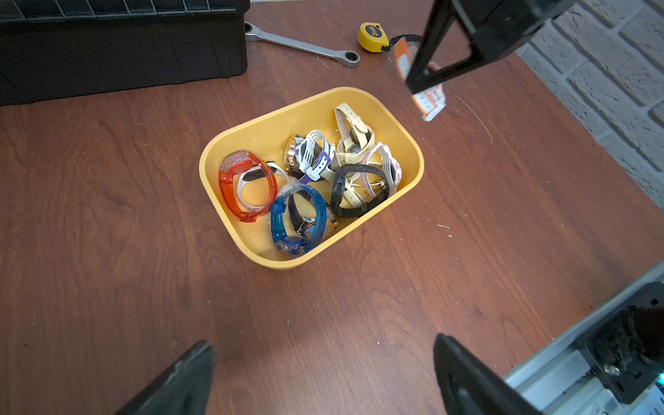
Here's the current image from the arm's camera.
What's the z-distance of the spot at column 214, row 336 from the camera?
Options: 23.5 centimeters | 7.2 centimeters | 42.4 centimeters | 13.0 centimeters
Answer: 23.5 centimeters
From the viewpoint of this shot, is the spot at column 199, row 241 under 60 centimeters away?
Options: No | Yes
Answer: Yes
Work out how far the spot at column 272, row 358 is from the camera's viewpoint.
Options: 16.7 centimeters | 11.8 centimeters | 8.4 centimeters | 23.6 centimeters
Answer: 23.6 centimeters
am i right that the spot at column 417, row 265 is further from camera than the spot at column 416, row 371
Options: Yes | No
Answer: Yes
